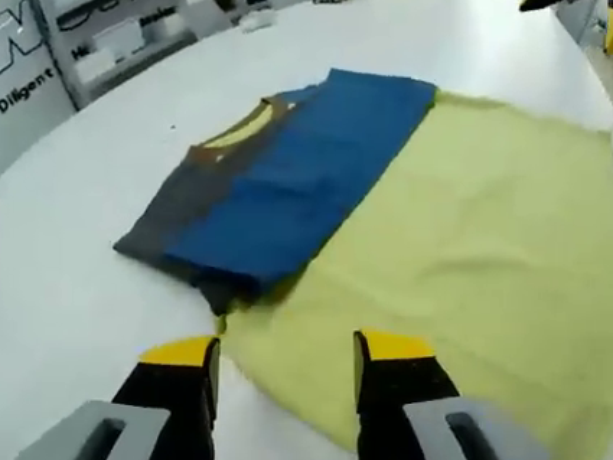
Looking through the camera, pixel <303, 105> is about 13.4 inches away.
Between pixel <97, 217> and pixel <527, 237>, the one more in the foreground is pixel <527, 237>.
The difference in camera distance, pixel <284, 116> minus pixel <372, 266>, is 5.7 inches.
